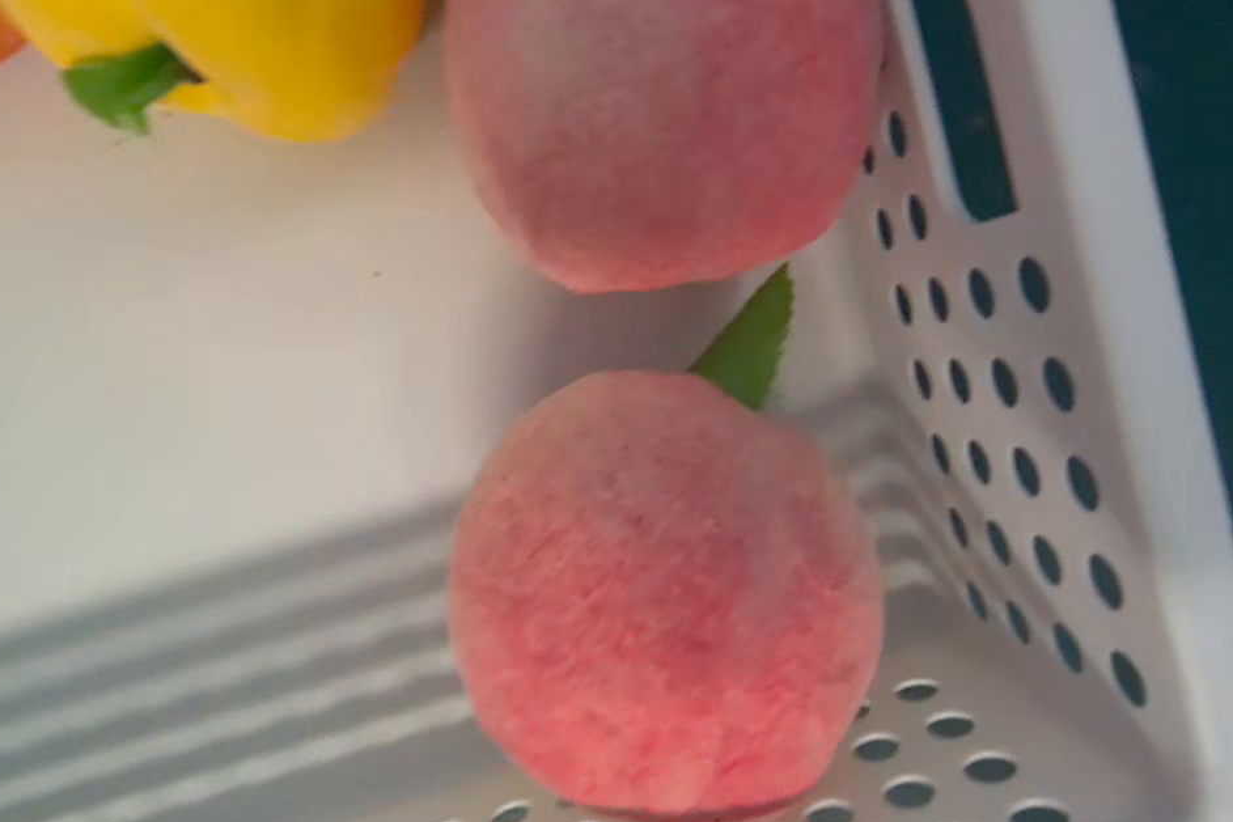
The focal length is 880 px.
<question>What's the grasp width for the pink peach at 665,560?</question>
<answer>I'd say 7.2 cm.</answer>
